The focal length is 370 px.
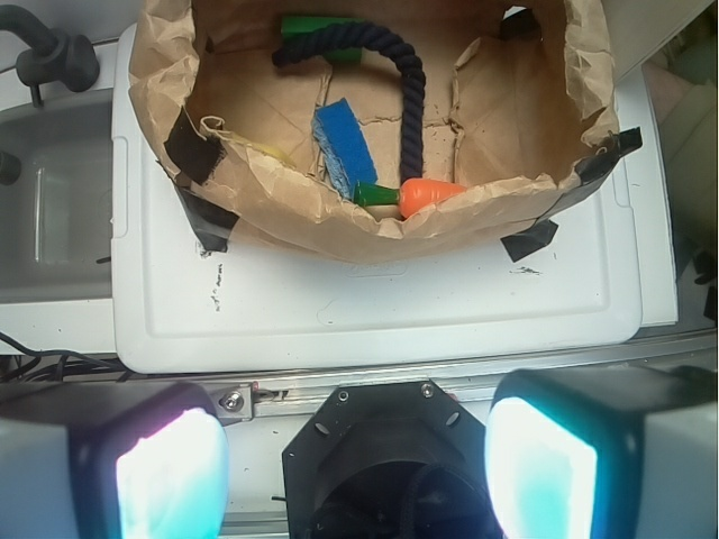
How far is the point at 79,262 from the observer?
1.034 feet

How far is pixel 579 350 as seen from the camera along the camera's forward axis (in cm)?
27.6

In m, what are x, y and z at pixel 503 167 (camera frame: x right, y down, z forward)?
(0.124, -0.082, 0.278)

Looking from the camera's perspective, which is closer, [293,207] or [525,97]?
[293,207]

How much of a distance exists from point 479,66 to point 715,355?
0.308 m

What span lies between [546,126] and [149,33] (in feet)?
0.867

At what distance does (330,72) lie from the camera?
0.944ft

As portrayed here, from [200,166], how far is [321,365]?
0.541 feet

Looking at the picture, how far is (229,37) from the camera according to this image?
10.90 inches

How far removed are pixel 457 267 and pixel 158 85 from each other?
0.734ft

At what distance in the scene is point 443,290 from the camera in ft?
0.914

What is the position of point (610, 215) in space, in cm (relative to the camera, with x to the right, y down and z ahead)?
(21.4, -4.8, 28.2)

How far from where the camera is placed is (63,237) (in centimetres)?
32.0

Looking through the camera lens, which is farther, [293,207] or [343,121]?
[343,121]

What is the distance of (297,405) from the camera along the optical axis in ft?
0.900

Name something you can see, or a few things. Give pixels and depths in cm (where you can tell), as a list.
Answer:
- bag (371,231)
- green sponge (319,23): 26.2 cm
- rope (411,79)

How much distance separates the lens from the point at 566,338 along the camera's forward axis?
0.275 metres
